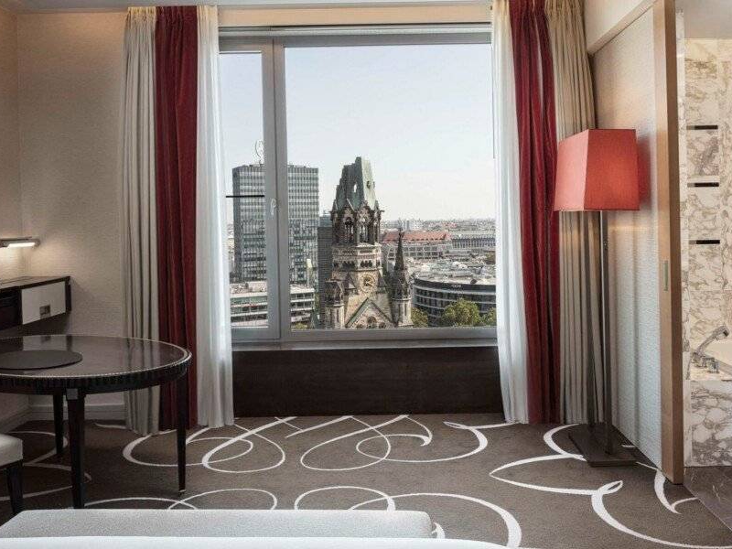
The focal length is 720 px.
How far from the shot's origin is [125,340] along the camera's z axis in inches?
132

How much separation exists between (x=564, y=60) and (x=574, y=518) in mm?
2517

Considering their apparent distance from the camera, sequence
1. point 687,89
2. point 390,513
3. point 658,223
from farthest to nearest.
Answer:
point 687,89, point 658,223, point 390,513

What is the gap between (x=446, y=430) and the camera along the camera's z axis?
4.00m

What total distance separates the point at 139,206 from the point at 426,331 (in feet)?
6.05

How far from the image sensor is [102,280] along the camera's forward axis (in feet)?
14.3

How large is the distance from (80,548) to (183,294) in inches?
120

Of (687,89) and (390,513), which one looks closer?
(390,513)

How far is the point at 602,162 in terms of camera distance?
3.35 m

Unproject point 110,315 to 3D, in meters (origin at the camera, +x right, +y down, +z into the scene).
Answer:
(-1.54, 0.24, 4.36)

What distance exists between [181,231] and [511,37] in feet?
7.14

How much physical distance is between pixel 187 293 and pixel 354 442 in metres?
1.28

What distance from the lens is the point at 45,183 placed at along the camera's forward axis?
431 centimetres

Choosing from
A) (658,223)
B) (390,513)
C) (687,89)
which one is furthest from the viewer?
(687,89)

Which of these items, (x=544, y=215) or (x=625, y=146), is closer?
(x=625, y=146)

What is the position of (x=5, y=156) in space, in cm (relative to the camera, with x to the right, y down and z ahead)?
(-206, -68, 415)

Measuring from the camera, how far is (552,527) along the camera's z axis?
8.94 ft

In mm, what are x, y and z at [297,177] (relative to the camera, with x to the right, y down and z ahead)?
(-414, -592, 4401)

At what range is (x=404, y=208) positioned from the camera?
4.44 m

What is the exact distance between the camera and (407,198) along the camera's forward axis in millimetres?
4432

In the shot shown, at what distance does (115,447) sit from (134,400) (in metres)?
0.37

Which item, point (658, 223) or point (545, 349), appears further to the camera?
point (545, 349)

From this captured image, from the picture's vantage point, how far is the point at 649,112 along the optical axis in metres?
3.35
